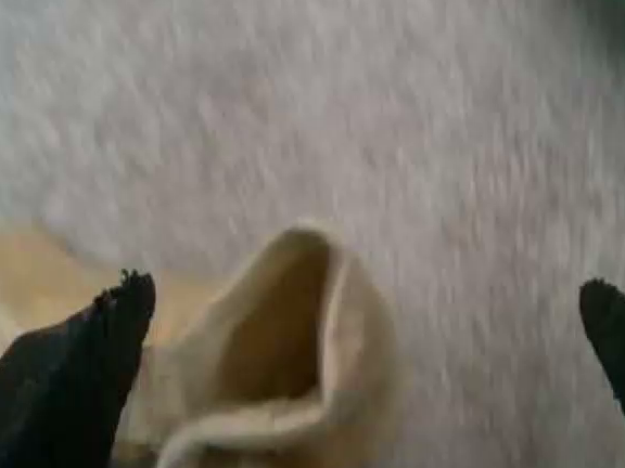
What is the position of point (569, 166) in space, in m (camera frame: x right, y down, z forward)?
(0.075, -0.015, 0.154)

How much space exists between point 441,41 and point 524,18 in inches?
1.06

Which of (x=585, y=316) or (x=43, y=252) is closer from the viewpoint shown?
(x=585, y=316)

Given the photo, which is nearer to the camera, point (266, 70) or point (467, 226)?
point (467, 226)

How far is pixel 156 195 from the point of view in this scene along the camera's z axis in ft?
0.589

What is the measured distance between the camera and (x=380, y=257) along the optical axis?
0.510 ft

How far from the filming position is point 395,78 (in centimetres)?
17.6

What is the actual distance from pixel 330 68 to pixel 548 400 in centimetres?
10.5

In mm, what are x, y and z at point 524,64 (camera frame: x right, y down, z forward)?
(67, -40, 169)

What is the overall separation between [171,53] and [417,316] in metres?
0.117

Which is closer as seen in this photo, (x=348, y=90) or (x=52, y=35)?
(x=348, y=90)

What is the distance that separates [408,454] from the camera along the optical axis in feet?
0.439

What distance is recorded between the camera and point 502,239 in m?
0.150

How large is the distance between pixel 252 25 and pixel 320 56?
29mm

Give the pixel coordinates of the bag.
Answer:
(282, 338)

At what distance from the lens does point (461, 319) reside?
0.473 feet

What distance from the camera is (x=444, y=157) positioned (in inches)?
6.41

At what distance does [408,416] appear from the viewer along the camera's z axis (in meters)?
0.137
